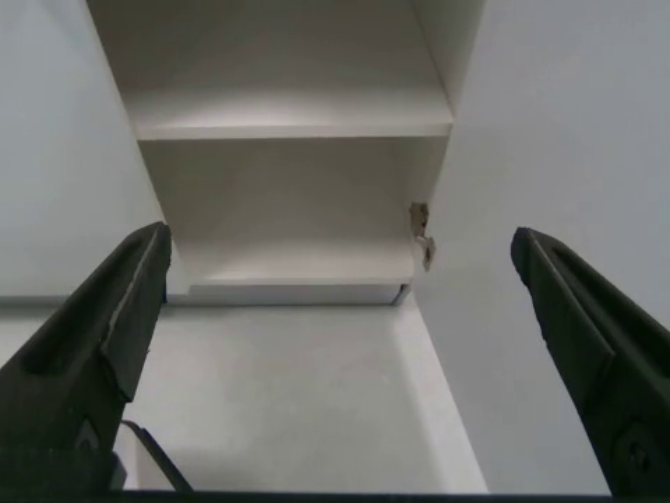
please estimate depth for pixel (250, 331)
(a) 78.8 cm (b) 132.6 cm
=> a
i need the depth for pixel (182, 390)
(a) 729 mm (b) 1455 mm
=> a
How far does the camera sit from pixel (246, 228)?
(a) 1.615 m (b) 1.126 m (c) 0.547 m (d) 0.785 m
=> d
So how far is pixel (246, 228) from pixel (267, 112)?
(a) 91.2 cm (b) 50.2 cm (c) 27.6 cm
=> c
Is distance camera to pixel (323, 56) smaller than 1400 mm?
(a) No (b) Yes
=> b
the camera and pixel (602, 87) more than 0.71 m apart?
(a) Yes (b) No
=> b
